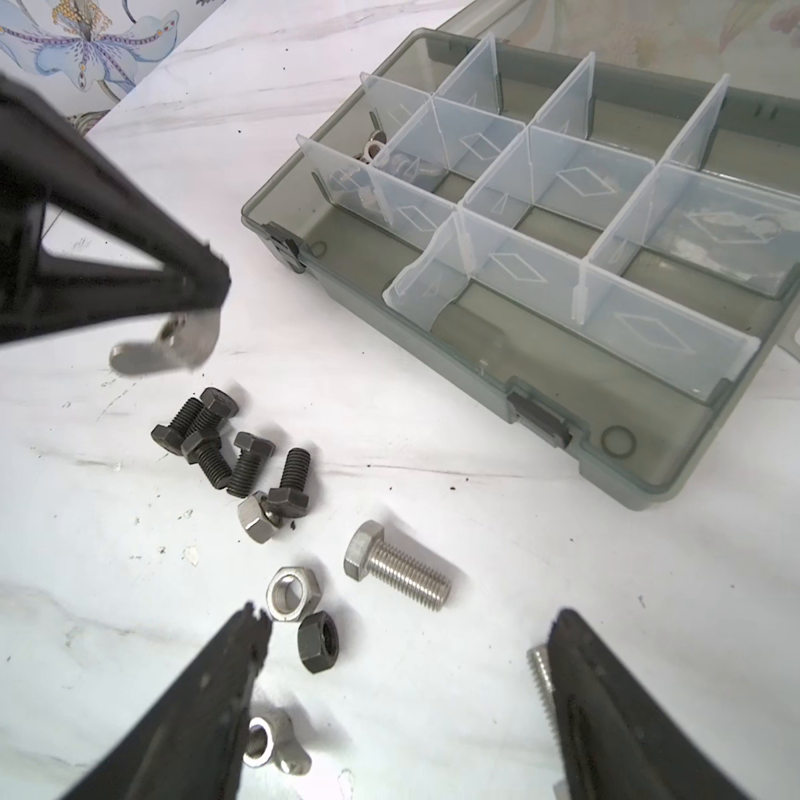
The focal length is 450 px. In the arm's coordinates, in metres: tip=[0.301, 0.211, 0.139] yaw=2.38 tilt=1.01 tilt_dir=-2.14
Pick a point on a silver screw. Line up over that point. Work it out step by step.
Silver screw: at (370, 554)
Spot straight below the gripper: (477, 639)
Offset right in the picture ≈ -0.044 m
Offset up in the picture ≈ 0.034 m
Picture right, in the arm's axes = (cos(yaw), sin(yaw)) = (cos(2.38), sin(2.38)) = (-0.724, 0.690)
Picture up, in the arm's axes = (-sin(yaw), cos(yaw)) = (-0.690, -0.724)
Move = offset right × picture right + offset up × picture up = -0.044 × (-0.724, 0.690) + 0.034 × (-0.690, -0.724) = (0.008, -0.055) m
New position = tip + move = (0.301, 0.211) + (0.008, -0.055) = (0.309, 0.156) m
Distance to move = √(0.008² + (-0.055)²) = 0.056 m
Lined up before moving (within 0.02 m)? 0.056 ≥ 0.02, so no
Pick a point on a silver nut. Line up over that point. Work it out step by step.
Silver nut: at (294, 595)
Spot straight below the gripper: (477, 639)
Offset right in the picture ≈ -0.094 m
Offset up in the picture ≈ 0.020 m
Picture right, in the arm's axes = (cos(yaw), sin(yaw)) = (cos(2.38), sin(2.38)) = (-0.724, 0.690)
Picture up, in the arm's axes = (-sin(yaw), cos(yaw)) = (-0.690, -0.724)
Move = offset right × picture right + offset up × picture up = -0.094 × (-0.724, 0.690) + 0.020 × (-0.690, -0.724) = (0.054, -0.079) m
New position = tip + move = (0.301, 0.211) + (0.054, -0.079) = (0.355, 0.132) m
Distance to move = √(0.054² + (-0.079)²) = 0.096 m
Lined up before moving (within 0.02 m)? 0.096 ≥ 0.02, so no
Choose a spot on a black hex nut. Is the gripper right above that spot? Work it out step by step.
Black hex nut: at (317, 635)
Spot straight below the gripper: (477, 639)
Offset right in the picture ≈ -0.070 m
Offset up in the picture ≈ 0.002 m
Picture right, in the arm's axes = (cos(yaw), sin(yaw)) = (cos(2.38), sin(2.38)) = (-0.724, 0.690)
Picture up, in the arm's axes = (-sin(yaw), cos(yaw)) = (-0.690, -0.724)
Move = offset right × picture right + offset up × picture up = -0.070 × (-0.724, 0.690) + 0.002 × (-0.690, -0.724) = (0.049, -0.050) m
New position = tip + move = (0.301, 0.211) + (0.049, -0.050) = (0.350, 0.161) m
Distance to move = √(0.049² + (-0.050)²) = 0.070 m
Lined up (within 0.02 m)? 0.070 ≥ 0.02, so no
